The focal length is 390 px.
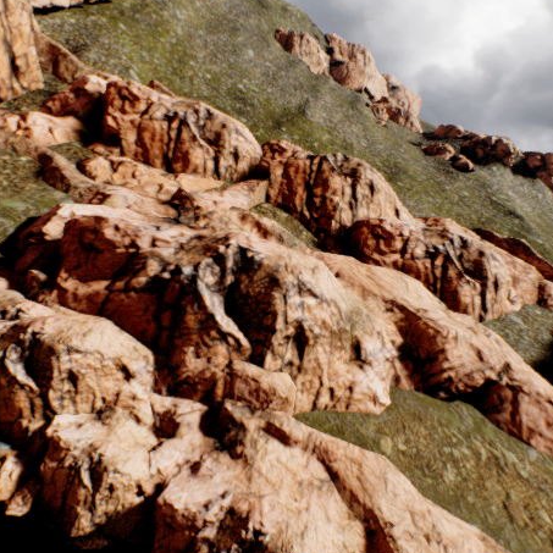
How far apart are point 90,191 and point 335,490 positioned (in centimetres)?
2885

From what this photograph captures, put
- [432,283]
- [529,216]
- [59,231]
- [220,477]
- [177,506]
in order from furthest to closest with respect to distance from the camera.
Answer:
[529,216], [432,283], [59,231], [220,477], [177,506]

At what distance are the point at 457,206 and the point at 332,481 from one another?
55133 mm

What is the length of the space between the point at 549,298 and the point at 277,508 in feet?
138

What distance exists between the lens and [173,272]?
69.2 ft

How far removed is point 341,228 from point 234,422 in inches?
1026

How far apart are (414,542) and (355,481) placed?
3.11 meters

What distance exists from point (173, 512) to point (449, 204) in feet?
196

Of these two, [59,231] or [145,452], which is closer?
[145,452]

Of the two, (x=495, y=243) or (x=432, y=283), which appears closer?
(x=432, y=283)

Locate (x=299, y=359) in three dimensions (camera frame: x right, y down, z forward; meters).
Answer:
(1.34, 4.51, 21.74)

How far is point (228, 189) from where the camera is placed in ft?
133

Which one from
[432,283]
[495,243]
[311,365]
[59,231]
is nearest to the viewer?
[311,365]

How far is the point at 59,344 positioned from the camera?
1783 cm

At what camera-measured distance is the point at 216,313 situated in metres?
20.5

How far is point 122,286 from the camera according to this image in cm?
2109

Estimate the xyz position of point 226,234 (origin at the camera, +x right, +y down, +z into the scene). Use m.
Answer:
(-2.92, -2.54, 23.58)

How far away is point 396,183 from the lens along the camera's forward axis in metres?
60.6

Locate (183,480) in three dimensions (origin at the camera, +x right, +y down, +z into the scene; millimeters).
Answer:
(-3708, 8259, 16767)

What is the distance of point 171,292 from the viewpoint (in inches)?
810

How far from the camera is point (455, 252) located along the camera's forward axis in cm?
3721

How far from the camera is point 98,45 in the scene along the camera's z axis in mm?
55659

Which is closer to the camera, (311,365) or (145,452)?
(145,452)
